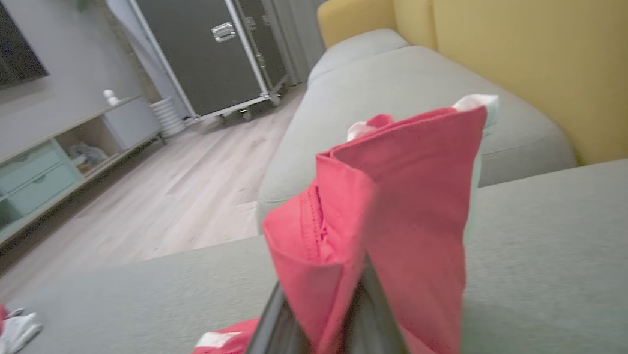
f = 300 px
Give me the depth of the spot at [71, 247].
60.8 in.
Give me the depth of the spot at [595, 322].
6.4 in.
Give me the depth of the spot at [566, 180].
11.9 in.
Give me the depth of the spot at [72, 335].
12.3 in.
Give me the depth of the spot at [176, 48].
95.4 in.
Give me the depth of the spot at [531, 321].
6.9 in.
